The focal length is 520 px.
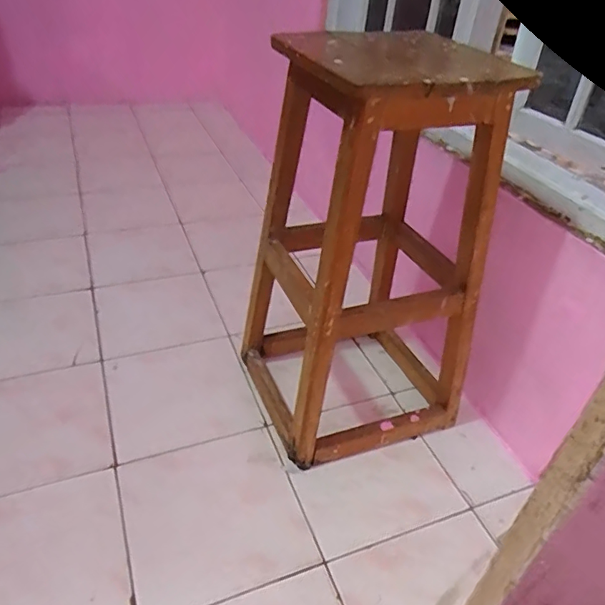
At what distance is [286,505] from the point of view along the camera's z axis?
0.914m

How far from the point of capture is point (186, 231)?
1.693m

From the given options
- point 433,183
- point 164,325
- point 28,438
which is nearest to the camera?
point 28,438

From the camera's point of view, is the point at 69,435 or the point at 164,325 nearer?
the point at 69,435

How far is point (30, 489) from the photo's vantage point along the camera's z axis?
3.061 ft

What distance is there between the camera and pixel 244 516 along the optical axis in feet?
2.929

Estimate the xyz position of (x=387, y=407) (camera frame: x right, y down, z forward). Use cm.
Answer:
(18.5, 22.9, 112.3)

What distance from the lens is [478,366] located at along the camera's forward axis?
1.079m

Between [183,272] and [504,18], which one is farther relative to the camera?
[183,272]

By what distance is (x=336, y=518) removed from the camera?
35.95 inches

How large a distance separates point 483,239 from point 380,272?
36.3cm

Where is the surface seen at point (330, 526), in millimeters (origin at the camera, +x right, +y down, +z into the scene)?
(49, 391, 899)

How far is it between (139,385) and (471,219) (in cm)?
78.7

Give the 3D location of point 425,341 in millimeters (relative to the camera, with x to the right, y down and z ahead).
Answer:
(318, 100, 1326)

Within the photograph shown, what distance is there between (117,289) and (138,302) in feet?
0.238

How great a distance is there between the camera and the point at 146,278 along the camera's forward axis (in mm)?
1431

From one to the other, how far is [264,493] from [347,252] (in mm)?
475

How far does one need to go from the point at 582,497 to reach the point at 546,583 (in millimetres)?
63

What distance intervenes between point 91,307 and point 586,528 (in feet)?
4.299

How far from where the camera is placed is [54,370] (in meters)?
1.164

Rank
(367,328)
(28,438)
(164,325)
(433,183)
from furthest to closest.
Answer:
(164,325) > (433,183) > (28,438) > (367,328)

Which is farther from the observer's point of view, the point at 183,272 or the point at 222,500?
the point at 183,272

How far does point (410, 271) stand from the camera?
3.990ft
